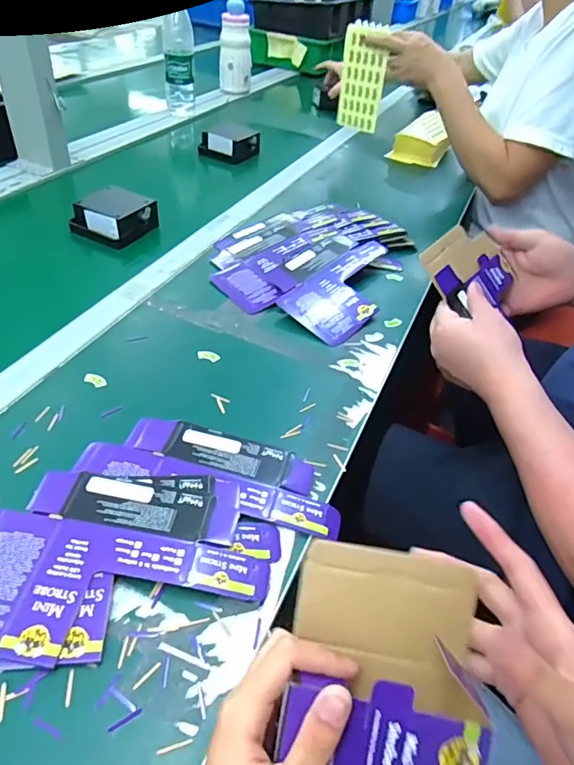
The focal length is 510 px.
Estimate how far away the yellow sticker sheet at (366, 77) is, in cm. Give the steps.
Edge pixels: (369, 23), (357, 131)
Actual span ≈ 19.9 cm
Span in the image = √((369 - 357)² + (131 - 23)²) = 109 px
Depth = focal length × actual span / span in the image = 510 × 19.9 / 109 = 93.1 cm
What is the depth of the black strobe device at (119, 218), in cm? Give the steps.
Edge pixels: (69, 221), (158, 221)
Actual span ≈ 12.7 cm
Span in the image = 158 - 69 = 89 px
Depth = focal length × actual span / span in the image = 510 × 12.7 / 89 = 72.8 cm
